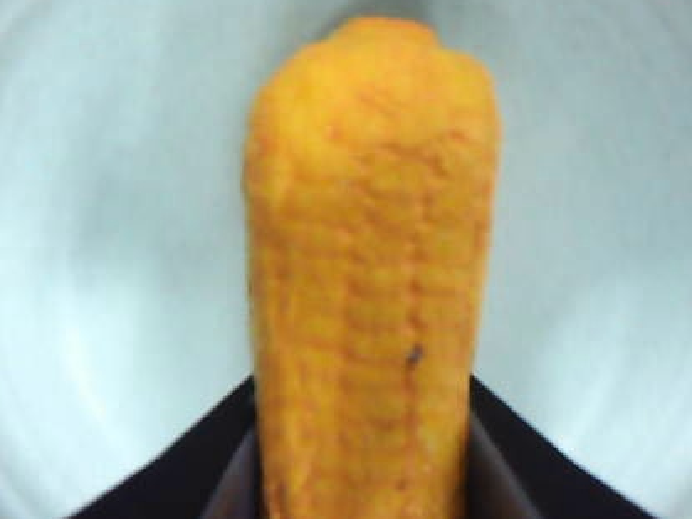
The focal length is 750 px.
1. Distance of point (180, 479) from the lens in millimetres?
I'd say 92 mm.
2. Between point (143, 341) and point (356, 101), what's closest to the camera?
Point (356, 101) is nearer.
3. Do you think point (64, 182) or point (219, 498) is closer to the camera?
Point (219, 498) sits closer.
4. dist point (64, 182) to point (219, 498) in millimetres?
The distance is about 70 mm.
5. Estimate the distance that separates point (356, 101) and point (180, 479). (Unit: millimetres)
They're about 51 mm apart.
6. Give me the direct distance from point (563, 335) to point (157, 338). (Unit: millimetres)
It's about 80 mm.
